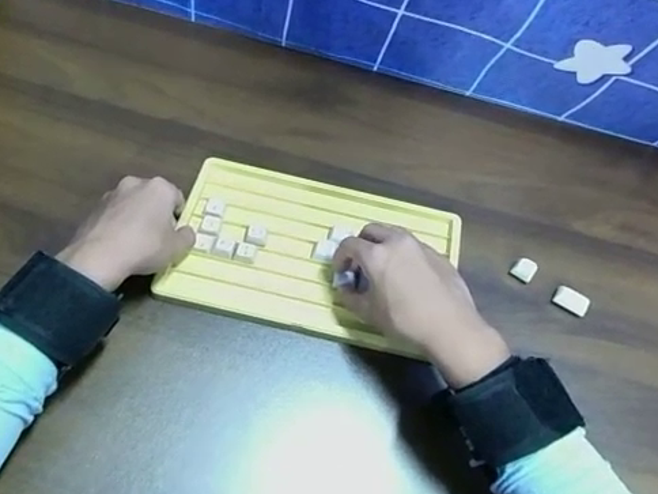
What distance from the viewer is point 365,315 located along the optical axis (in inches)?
18.59

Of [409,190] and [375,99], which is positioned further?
[375,99]

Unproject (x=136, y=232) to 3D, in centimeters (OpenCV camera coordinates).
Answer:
(-12.8, -1.1, 43.0)

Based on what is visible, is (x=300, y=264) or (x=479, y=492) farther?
(x=300, y=264)

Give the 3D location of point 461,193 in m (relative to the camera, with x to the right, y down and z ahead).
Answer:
(0.124, -0.056, 0.607)

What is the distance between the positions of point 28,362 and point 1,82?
13.85 inches

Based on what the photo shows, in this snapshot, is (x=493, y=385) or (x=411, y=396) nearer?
(x=493, y=385)

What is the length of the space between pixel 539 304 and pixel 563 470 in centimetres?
19.3

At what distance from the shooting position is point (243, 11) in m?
0.636

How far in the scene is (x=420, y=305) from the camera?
1.426 feet

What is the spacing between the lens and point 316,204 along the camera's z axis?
56.6cm

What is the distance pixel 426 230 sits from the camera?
1.888 feet

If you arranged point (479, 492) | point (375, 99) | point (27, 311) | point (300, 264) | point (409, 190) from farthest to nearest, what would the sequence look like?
point (375, 99), point (409, 190), point (300, 264), point (479, 492), point (27, 311)

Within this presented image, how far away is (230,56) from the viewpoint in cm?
65.8

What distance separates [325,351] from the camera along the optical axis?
20.21 inches

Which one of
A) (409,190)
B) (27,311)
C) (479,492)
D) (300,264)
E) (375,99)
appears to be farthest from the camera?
(375,99)

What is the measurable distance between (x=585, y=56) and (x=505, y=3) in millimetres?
96

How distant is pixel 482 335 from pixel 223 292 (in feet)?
0.646

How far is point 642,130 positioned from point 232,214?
429 millimetres

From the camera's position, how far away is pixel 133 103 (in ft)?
1.958

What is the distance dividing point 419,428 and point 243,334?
0.493 ft

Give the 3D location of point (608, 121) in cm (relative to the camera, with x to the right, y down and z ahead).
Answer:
(28.8, -14.4, 66.0)

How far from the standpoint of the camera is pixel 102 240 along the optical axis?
42.4 centimetres
